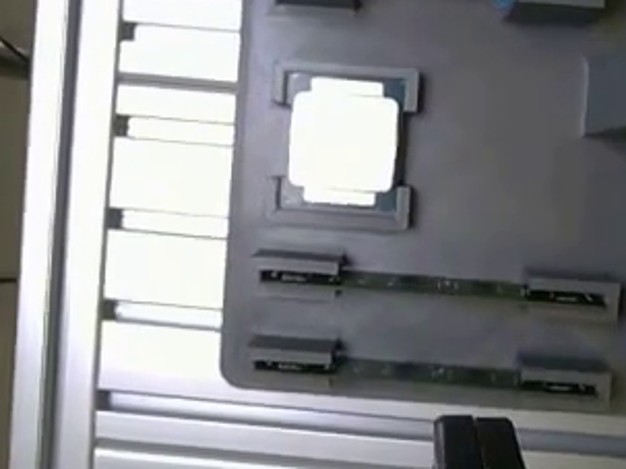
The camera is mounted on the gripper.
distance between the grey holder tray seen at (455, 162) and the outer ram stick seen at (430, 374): 0.090 metres
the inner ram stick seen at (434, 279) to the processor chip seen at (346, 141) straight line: 0.068 metres
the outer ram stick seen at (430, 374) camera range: 0.340 metres
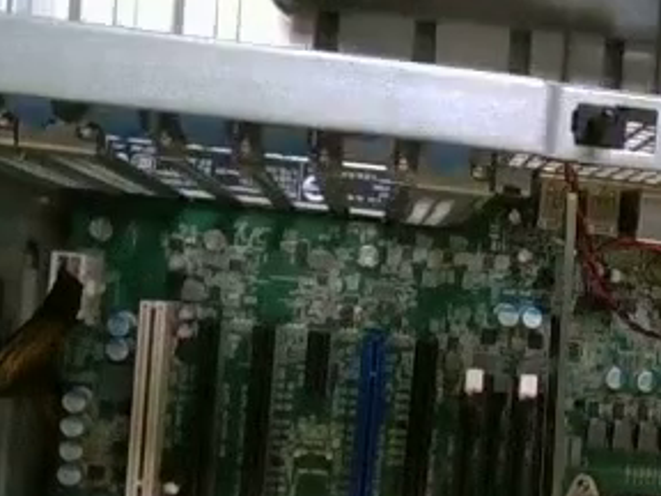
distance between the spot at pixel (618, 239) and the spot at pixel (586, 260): 0.015 metres
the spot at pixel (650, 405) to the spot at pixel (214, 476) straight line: 0.176 metres
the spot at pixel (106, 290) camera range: 0.362 metres
